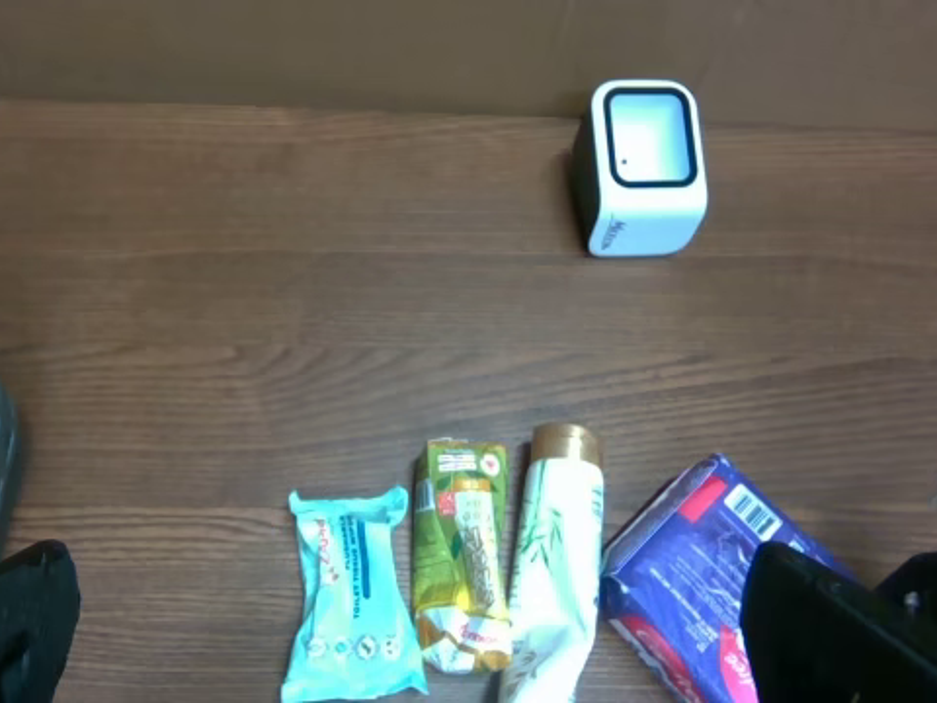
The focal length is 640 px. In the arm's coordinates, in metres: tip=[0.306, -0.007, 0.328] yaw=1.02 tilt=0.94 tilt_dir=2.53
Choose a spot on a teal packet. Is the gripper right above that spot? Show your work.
Teal packet: pixel (354, 662)
Where the gripper would land: (354, 655)
Gap right in the picture: about 0.000 m
Gap up in the picture: about -0.004 m
Picture right, in the arm's axes = (cos(yaw), sin(yaw)) = (cos(1.02), sin(1.02)) = (0.523, 0.852)
Picture up, in the arm's axes = (-sin(yaw), cos(yaw)) = (-0.852, 0.523)
Move = gap right * picture right + gap up * picture up = 0.000 * (0.523, 0.852) + (-0.004) * (-0.852, 0.523) = (0.003, -0.002) m
Goal = tip + move = (0.306, -0.007) + (0.003, -0.002) = (0.309, -0.009) m
Distance to move = sqrt(0.003^2 + (-0.002)^2) = 0.004 m
Lined up (within 0.02 m)? 0.004 < 0.02, so yes
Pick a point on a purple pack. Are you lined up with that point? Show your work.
Purple pack: pixel (680, 553)
Where the gripper would land: (354, 655)
Gap right in the picture: about 0.192 m
Gap up in the picture: about 0.056 m
Picture right, in the arm's axes = (cos(yaw), sin(yaw)) = (cos(1.02), sin(1.02)) = (0.523, 0.852)
Picture up, in the arm's axes = (-sin(yaw), cos(yaw)) = (-0.852, 0.523)
Move = gap right * picture right + gap up * picture up = 0.192 * (0.523, 0.852) + 0.056 * (-0.852, 0.523) = (0.053, 0.193) m
Goal = tip + move = (0.306, -0.007) + (0.053, 0.193) = (0.359, 0.186) m
Distance to move = sqrt(0.053^2 + 0.193^2) = 0.200 m
Lined up (within 0.02 m)? 0.200 >= 0.02, so no
